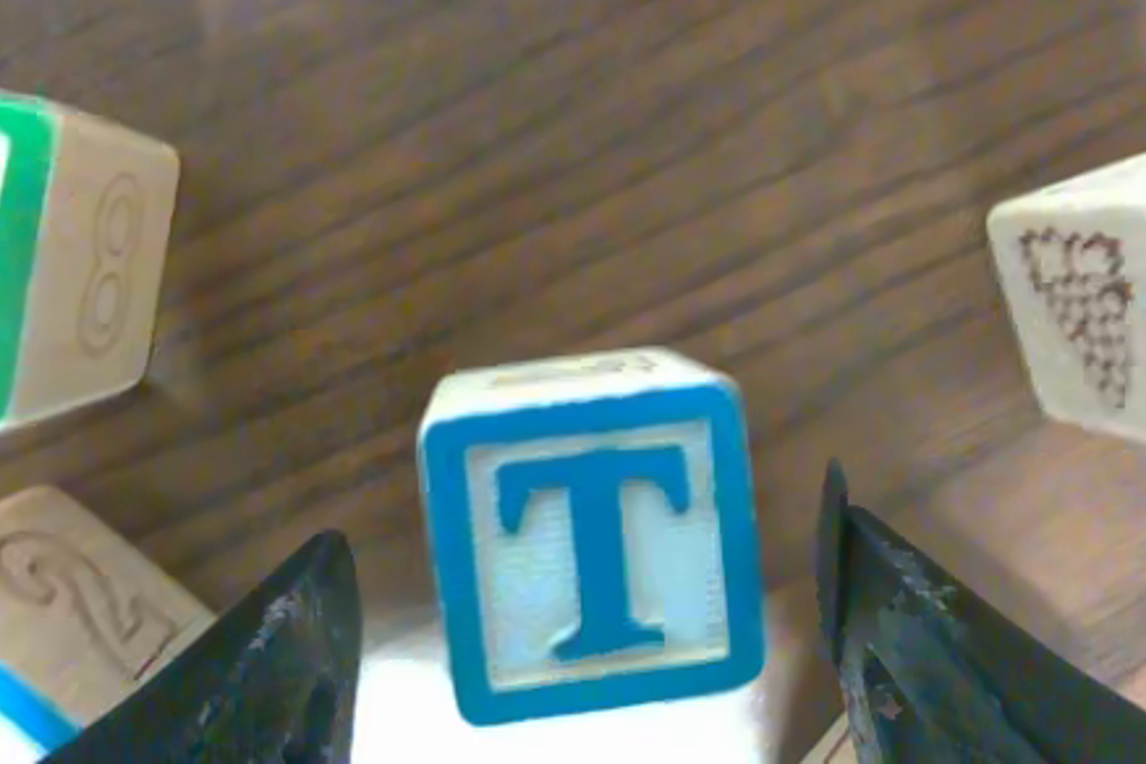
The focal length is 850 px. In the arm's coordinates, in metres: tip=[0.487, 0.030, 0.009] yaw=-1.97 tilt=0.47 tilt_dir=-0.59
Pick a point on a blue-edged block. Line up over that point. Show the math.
Blue-edged block: at (600, 618)
Where the gripper would land: (570, 600)
Gap right in the picture ≈ 0.002 m
Gap up in the picture ≈ 0.004 m
Picture right, in the arm's axes = (cos(yaw), sin(yaw)) = (cos(-1.97), sin(-1.97)) = (-0.389, -0.921)
Picture up, in the arm's axes = (-sin(yaw), cos(yaw)) = (0.921, -0.389)
Move = gap right · picture right + gap up · picture up = 0.002 · (-0.389, -0.921) + 0.004 · (0.921, -0.389) = (0.003, -0.003) m
Target = tip + move = (0.487, 0.030) + (0.003, -0.003) = (0.490, 0.027) m
Length of the move = √(0.003² + (-0.003)²) = 0.004 m
Lined up before moving (within 0.02 m)? 0.004 < 0.02, so yes
